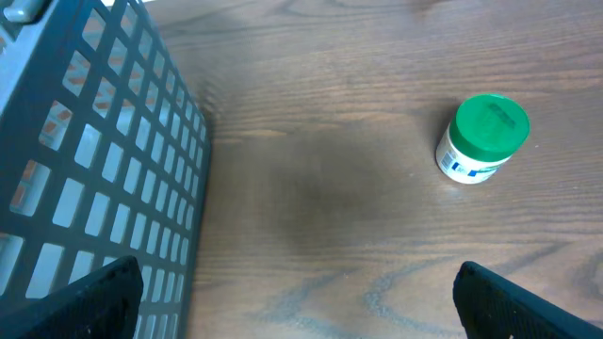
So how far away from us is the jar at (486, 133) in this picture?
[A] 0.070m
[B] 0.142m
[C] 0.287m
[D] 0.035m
C
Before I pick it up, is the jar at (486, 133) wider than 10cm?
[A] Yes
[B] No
B
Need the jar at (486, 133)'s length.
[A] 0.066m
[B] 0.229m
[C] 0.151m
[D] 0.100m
D
